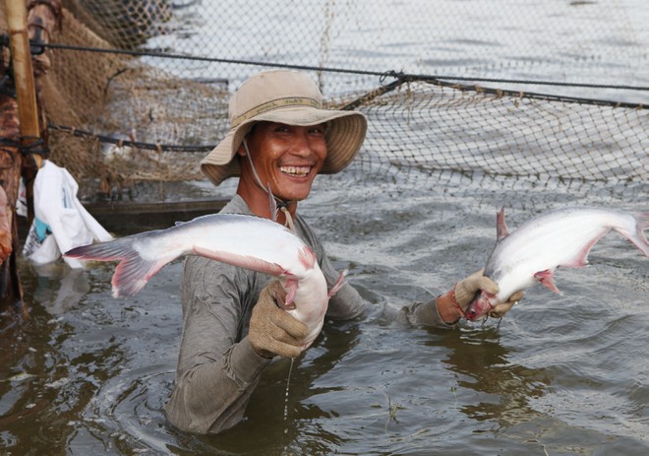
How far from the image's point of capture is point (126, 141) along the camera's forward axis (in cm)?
675

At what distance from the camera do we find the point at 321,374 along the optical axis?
4.46 metres

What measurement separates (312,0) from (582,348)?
14.5m

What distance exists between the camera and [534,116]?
9328 millimetres

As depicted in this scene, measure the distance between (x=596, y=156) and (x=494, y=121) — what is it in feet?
4.68

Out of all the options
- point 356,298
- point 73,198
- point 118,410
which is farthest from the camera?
point 73,198

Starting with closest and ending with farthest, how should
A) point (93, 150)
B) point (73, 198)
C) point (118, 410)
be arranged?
point (118, 410)
point (73, 198)
point (93, 150)

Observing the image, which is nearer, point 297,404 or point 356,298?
point 297,404

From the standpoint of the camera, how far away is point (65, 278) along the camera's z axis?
5910 millimetres

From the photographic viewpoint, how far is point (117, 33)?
11117 millimetres

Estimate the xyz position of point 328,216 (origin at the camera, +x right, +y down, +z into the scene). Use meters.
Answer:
(0.04, -0.11, 7.41)

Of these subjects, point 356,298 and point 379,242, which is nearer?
point 356,298

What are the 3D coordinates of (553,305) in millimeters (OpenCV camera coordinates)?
(1512, 514, 5246)

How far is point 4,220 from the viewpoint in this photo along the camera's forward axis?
394 cm

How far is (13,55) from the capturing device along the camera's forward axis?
5.57m

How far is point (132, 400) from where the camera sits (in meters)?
4.09

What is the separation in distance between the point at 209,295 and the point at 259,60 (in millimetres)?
10201

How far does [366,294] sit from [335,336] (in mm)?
832

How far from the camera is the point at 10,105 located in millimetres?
5820

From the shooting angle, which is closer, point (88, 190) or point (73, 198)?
point (73, 198)

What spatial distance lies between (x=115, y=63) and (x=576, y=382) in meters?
6.42

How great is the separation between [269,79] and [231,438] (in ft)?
5.53

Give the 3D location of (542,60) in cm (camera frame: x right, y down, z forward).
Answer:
(365, -280, 1329)
